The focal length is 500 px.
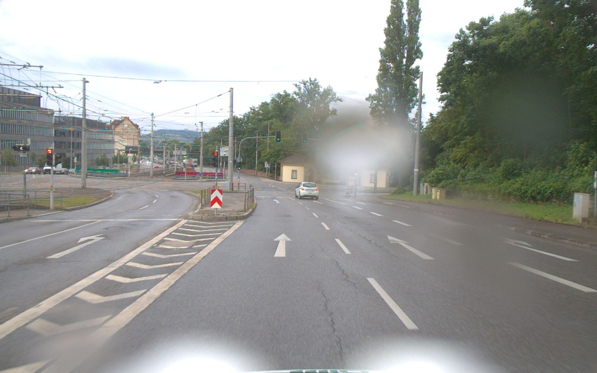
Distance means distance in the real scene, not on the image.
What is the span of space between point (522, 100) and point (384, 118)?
72.1 feet

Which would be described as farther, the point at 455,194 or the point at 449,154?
the point at 449,154

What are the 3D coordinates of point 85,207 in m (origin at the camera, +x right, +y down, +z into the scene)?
(-12.45, 1.31, 28.75)

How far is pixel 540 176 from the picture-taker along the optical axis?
2512cm

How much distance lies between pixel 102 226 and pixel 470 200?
73.3 ft

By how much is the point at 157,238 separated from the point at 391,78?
4466cm

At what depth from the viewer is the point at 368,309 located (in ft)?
20.7

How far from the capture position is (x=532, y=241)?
14322 mm

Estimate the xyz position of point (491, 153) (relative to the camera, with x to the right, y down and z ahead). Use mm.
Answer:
(14053, -2140, 37554)

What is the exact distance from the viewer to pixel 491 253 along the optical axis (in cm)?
1181

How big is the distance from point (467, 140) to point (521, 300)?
40.6 meters

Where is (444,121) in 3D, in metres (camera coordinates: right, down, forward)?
(16.09, -6.75, 57.34)

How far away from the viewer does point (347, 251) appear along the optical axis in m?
11.6

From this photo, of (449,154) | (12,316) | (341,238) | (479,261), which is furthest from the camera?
(449,154)

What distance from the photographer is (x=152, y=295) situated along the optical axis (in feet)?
22.5

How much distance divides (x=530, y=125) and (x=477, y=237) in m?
19.7

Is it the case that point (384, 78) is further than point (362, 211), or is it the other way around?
point (384, 78)

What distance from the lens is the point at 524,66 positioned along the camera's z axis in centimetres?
3056

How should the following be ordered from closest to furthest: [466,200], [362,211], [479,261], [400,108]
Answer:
[479,261] < [362,211] < [466,200] < [400,108]

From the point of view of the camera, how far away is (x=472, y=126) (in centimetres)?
4129

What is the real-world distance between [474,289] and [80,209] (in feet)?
81.5

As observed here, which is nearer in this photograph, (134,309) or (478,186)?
(134,309)

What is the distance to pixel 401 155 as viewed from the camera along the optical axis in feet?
185
